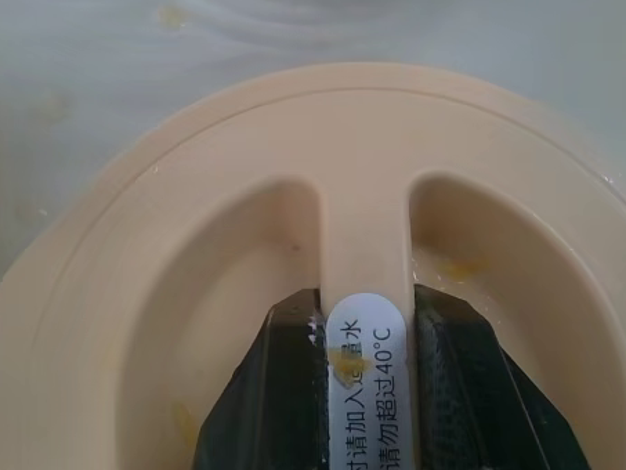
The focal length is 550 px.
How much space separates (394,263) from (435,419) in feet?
0.094

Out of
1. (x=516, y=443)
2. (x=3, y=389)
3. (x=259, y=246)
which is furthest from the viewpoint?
(x=259, y=246)

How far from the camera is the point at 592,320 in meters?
0.097

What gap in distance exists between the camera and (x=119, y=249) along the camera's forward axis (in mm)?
99

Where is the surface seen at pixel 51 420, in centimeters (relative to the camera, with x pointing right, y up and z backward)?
(-4.3, -3.0, -8.7)

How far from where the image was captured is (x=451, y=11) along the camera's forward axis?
0.446 ft

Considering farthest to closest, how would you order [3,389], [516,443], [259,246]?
[259,246] > [3,389] > [516,443]

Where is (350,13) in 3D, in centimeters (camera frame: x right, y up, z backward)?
(0.9, 5.4, -13.6)

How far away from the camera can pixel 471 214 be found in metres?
0.109

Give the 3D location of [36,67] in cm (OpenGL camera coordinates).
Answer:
(-6.5, 3.9, -12.9)

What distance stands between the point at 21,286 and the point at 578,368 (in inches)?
4.06

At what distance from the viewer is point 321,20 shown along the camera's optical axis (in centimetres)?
13.5

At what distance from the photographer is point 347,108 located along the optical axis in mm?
112

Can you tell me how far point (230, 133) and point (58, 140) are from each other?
4.2 centimetres

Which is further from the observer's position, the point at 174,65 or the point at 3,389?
the point at 174,65

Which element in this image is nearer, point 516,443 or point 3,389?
point 516,443

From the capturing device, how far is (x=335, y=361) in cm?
8.4

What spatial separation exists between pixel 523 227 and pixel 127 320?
0.074m

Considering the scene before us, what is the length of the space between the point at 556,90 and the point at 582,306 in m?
0.056

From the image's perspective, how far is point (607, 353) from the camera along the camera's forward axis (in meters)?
0.095

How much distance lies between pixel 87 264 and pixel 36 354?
1.8cm

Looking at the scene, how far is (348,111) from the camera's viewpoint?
11.2 cm
